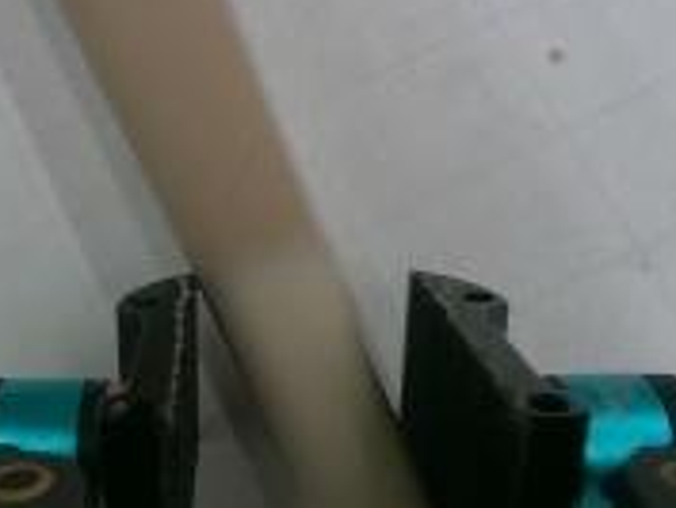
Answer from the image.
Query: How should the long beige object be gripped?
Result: Squarely across its narrow width, gently but firmly.
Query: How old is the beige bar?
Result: The photo can't show how old it is.
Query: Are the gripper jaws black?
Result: Yes, they are black.
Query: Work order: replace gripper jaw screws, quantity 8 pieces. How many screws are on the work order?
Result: 8 pieces.
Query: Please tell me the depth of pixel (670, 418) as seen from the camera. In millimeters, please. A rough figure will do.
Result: 76
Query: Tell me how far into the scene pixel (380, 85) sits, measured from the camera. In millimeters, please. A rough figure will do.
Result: 121
